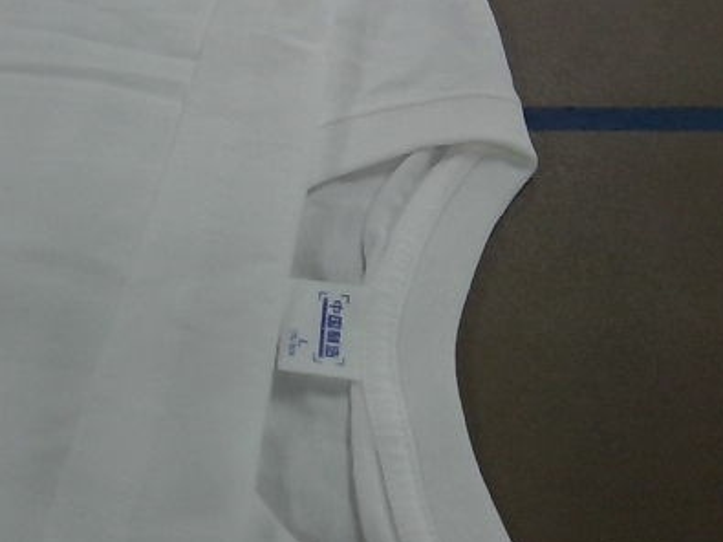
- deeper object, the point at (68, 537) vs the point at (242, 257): the point at (242, 257)
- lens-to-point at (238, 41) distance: 30.4 cm
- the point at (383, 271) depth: 26.0 cm
